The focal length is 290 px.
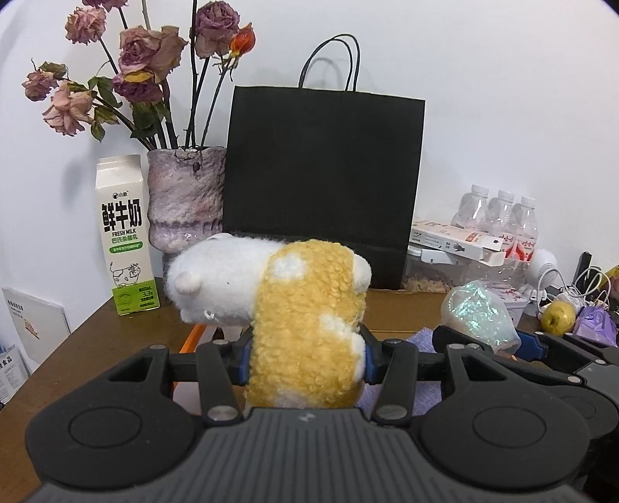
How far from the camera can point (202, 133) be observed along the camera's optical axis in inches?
17.03

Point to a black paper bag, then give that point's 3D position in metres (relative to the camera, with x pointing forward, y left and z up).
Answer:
[321,186], at (0.354, -0.017, 0.090)

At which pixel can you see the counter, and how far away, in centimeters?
[77, 340], 29.3 centimeters

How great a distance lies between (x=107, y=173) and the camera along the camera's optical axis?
0.312 meters

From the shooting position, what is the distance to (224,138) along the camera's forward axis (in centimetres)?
44.1

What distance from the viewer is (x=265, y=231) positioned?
37.8 centimetres

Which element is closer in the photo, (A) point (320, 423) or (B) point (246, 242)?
(A) point (320, 423)

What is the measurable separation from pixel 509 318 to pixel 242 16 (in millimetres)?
556

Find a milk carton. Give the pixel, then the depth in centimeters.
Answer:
[124, 236], 34.0 centimeters

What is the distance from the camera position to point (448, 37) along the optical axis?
351 millimetres

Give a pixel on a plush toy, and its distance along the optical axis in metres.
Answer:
(294,310), 0.118 metres

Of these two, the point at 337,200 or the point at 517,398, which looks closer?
the point at 517,398

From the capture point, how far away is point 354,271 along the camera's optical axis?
14.1cm

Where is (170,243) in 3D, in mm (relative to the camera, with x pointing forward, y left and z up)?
(365, 190, 20)

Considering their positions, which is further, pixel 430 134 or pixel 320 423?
pixel 430 134

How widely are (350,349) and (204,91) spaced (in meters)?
0.478

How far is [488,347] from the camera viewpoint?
5.29 inches

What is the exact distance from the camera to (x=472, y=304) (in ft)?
0.517

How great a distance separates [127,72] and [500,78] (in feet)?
1.921

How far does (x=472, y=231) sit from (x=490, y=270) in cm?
10.0

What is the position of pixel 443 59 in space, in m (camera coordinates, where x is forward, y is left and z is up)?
(0.368, -0.234, 0.343)
